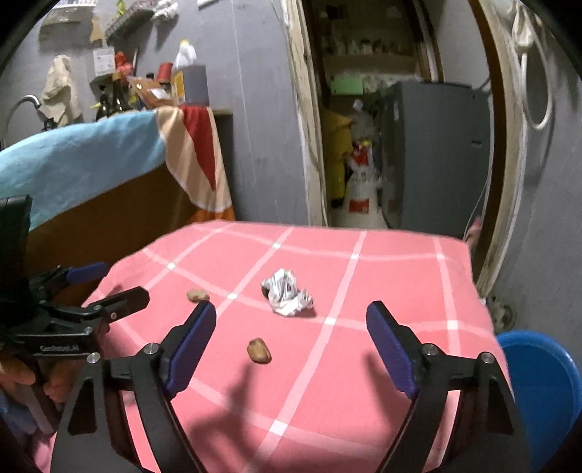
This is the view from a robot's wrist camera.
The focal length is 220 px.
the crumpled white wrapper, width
Roughly 31 mm.
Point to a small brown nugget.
[259, 351]
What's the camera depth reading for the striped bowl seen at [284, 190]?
I'd need a view that shows the striped bowl, and this one doesn't.
